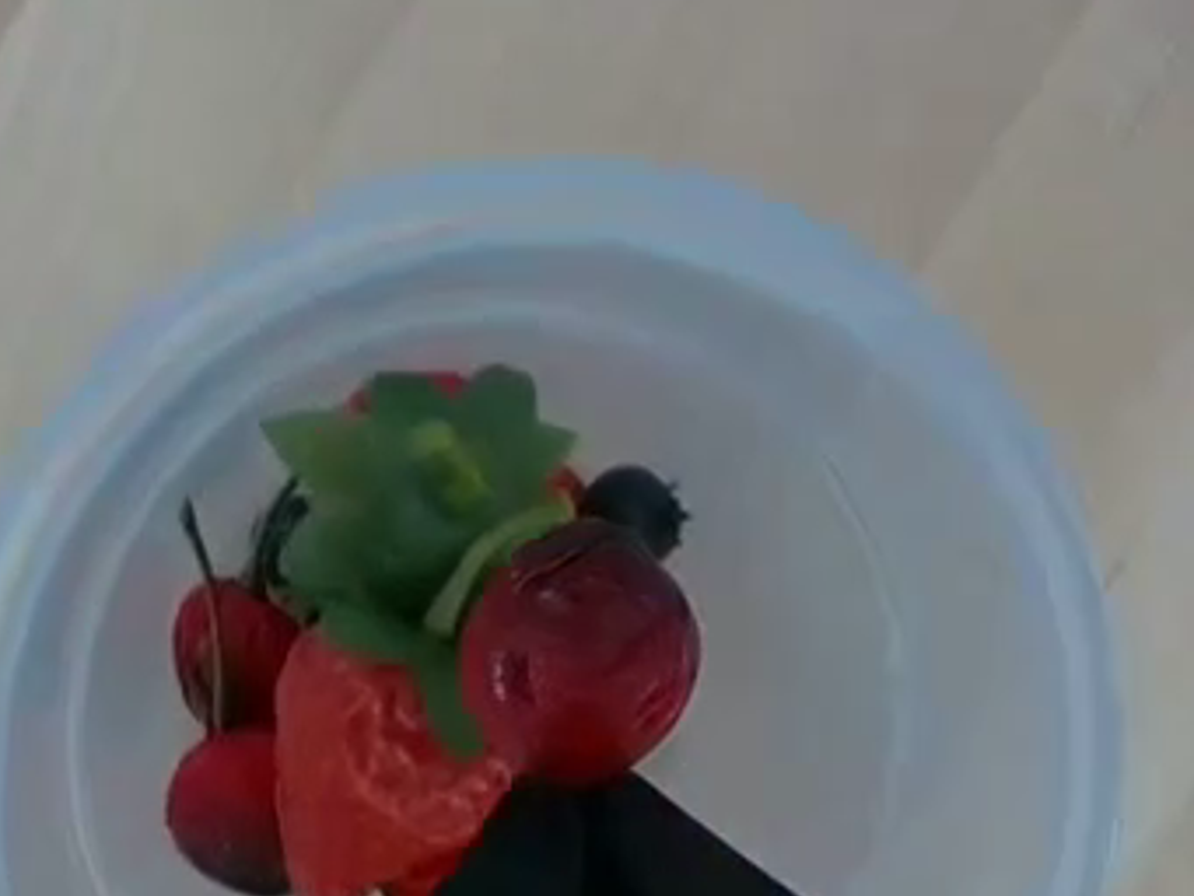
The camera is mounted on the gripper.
is the red berry at column 579, row 642 thinner than 0.05 metres across -> Yes.
